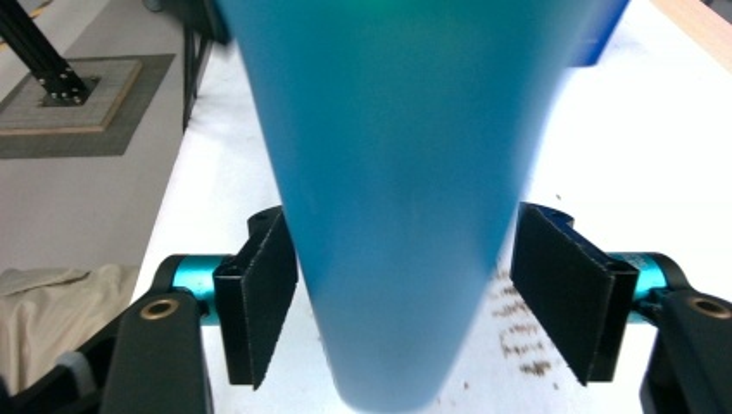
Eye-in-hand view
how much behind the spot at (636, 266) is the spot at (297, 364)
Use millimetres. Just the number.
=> 137
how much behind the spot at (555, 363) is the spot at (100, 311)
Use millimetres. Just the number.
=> 147
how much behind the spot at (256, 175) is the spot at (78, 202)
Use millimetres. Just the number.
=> 1006
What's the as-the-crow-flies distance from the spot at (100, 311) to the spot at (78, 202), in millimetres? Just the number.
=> 1219
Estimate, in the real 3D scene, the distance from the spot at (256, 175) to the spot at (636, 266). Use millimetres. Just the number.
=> 266
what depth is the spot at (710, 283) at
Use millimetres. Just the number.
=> 227
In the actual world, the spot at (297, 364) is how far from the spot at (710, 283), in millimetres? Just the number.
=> 252
